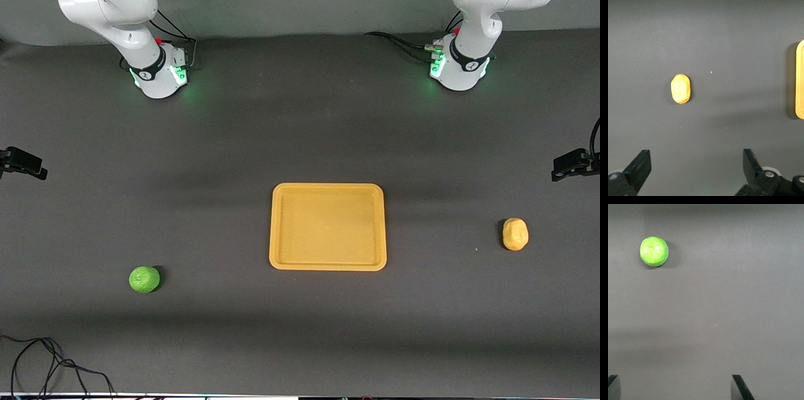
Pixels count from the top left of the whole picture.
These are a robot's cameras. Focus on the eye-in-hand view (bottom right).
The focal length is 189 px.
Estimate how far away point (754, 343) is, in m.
0.58
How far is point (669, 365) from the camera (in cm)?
60.2
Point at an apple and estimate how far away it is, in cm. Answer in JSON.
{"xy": [654, 251], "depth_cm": 46.4}
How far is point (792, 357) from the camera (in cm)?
58.9
